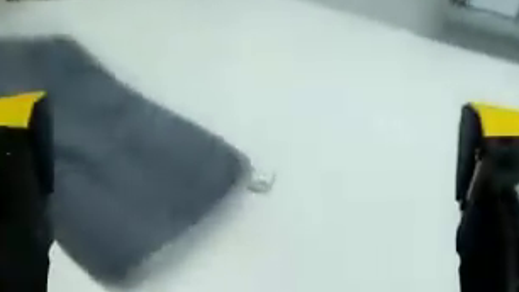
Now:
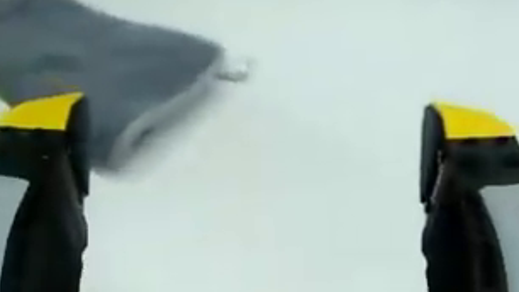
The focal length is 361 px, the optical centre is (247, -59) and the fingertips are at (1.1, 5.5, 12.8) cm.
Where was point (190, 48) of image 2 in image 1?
[213, 161]
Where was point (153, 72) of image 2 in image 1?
[171, 189]
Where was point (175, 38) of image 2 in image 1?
[198, 142]
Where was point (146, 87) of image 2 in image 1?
[163, 209]
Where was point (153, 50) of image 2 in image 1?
[173, 156]
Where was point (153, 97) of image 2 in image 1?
[173, 227]
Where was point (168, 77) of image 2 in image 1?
[187, 199]
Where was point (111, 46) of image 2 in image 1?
[126, 140]
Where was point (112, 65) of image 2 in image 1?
[127, 168]
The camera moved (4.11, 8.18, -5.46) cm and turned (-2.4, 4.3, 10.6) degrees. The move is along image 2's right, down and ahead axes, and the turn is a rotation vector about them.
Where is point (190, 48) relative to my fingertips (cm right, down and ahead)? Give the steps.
In image 1: (213, 161)
Lens distortion: too large to triangulate
Estimated depth ≈ 34.0 cm
Right of the camera ≈ -5.6 cm
Down from the camera ≈ 10.4 cm
From the fingertips = (right, down, depth) - fingertips = (-5.6, 10.4, 34.0) - (1.1, 5.5, 12.8) = (-6.7, 4.9, 21.2) cm
If I closed now, would that point be between the fingertips? no
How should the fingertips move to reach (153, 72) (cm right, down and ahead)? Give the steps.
In image 1: (171, 189)
Lens distortion: too large to triangulate
Estimated depth ≈ 29.1 cm
Right of the camera ≈ -8.2 cm
Down from the camera ≈ 11.3 cm
From the fingertips = (right, down, depth) - fingertips = (-8.2, 11.3, 29.1) - (1.1, 5.5, 12.8) = (-9.3, 5.8, 16.3) cm
If I closed now, would that point be between the fingertips? no
